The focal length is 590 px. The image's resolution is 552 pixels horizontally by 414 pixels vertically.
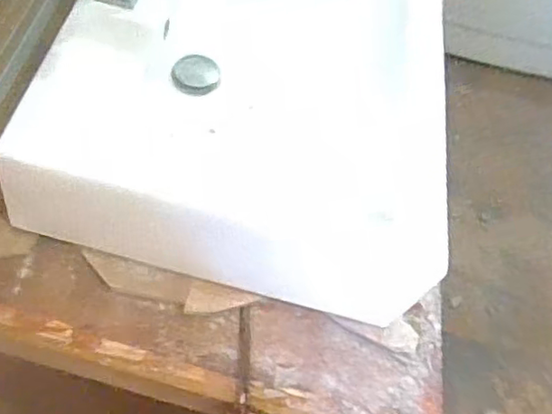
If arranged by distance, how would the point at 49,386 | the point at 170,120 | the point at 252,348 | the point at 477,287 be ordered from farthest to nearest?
the point at 477,287
the point at 49,386
the point at 170,120
the point at 252,348

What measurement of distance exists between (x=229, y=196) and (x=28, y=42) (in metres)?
0.392

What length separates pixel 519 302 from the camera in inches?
67.62

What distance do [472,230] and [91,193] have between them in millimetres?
1284

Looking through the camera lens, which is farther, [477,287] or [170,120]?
[477,287]

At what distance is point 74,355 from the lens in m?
0.627

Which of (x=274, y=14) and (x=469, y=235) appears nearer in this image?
(x=274, y=14)

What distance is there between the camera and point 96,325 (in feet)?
2.170

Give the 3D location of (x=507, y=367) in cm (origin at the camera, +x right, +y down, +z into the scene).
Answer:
(55.6, 39.5, 163.9)

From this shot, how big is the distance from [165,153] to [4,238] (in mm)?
223

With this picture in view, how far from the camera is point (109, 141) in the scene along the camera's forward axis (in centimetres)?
67.7

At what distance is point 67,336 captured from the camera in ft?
2.089

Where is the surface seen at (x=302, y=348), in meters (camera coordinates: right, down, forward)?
(0.024, 0.161, 0.705)

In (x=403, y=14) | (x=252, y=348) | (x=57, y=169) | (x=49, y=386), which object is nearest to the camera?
(x=57, y=169)

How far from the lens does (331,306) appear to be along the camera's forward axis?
728 millimetres

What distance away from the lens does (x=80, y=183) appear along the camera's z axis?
2.081 ft

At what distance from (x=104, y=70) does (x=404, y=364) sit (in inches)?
19.43

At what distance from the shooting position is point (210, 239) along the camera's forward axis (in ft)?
2.291

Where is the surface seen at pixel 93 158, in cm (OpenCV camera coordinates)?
(-21.1, -5.5, 65.0)

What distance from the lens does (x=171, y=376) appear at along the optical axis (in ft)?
2.120

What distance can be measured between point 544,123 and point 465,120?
0.775 feet

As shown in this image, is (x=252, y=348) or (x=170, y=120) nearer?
(x=252, y=348)

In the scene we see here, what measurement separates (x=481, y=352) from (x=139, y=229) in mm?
1186
